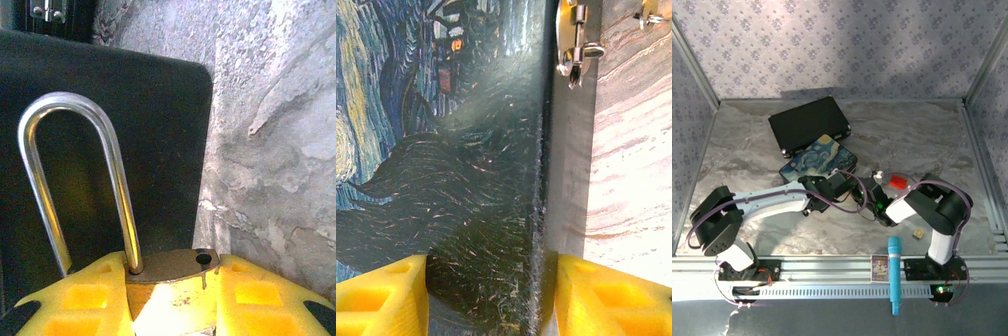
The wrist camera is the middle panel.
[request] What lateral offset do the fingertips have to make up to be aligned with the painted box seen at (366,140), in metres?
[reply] The lateral offset of the painted box seen at (366,140) from the gripper fingertips is 0.045m left.
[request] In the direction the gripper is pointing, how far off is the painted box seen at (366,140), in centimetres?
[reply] The axial distance from the jaws to the painted box seen at (366,140) is 2.4cm.
